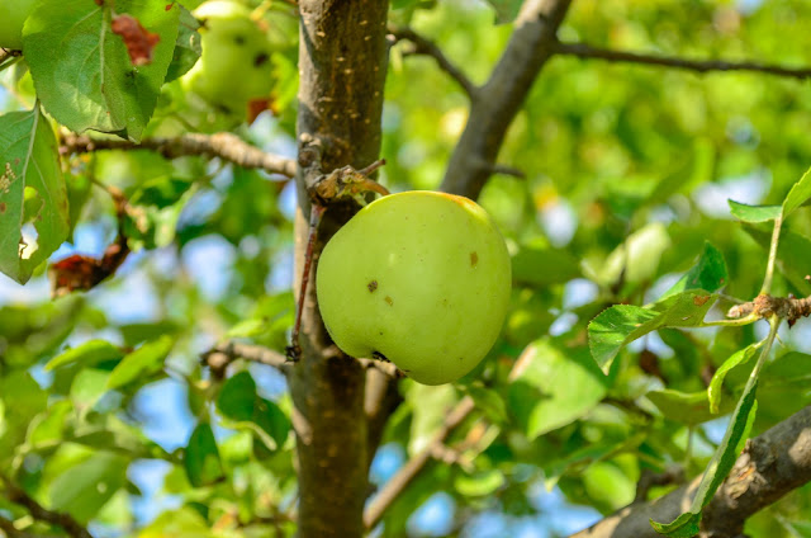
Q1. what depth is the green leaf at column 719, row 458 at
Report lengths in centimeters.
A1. 42.9

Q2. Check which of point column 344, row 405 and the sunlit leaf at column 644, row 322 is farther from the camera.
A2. point column 344, row 405

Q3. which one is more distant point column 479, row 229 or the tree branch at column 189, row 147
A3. tree branch at column 189, row 147

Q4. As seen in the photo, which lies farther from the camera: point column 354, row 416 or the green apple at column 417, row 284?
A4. point column 354, row 416

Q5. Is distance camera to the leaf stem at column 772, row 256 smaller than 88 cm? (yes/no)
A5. Yes

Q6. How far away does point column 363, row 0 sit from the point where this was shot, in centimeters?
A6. 46.6

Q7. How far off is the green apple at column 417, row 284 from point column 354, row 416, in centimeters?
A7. 13.4

